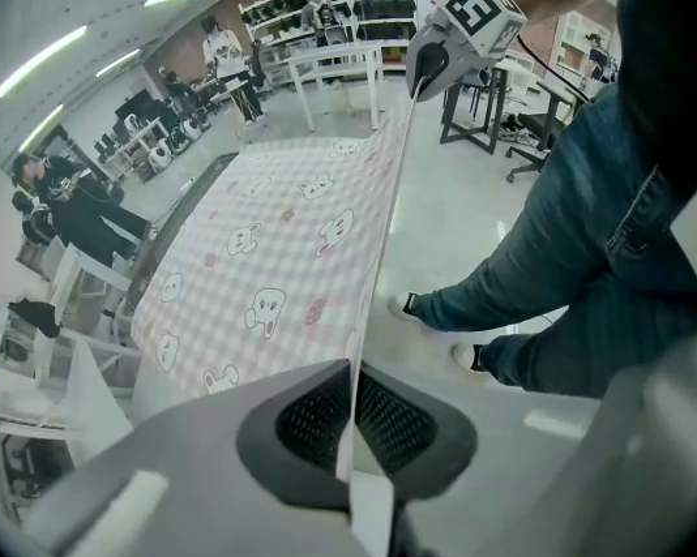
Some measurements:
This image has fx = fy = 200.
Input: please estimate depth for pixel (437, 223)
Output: From the viewpoint of this photo, pixel (437, 223) is 117.0cm away.
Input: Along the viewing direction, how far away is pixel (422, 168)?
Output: In this image, the depth of pixel (422, 168) is roughly 137.0cm.
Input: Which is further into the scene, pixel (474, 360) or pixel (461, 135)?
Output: Of pixel (474, 360) and pixel (461, 135), the camera is farther from pixel (461, 135).
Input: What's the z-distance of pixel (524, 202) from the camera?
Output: The camera is separated from pixel (524, 202) by 113.8cm.
